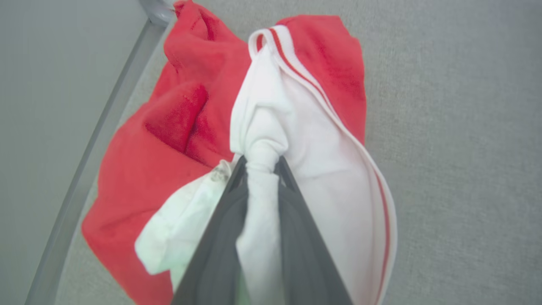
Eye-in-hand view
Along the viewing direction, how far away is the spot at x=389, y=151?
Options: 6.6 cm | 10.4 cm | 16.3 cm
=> 16.3 cm
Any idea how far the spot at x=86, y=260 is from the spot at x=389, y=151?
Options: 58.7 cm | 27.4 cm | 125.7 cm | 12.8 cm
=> 27.4 cm
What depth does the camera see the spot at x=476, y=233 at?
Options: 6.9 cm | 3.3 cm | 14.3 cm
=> 14.3 cm
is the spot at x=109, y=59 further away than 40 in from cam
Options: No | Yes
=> No
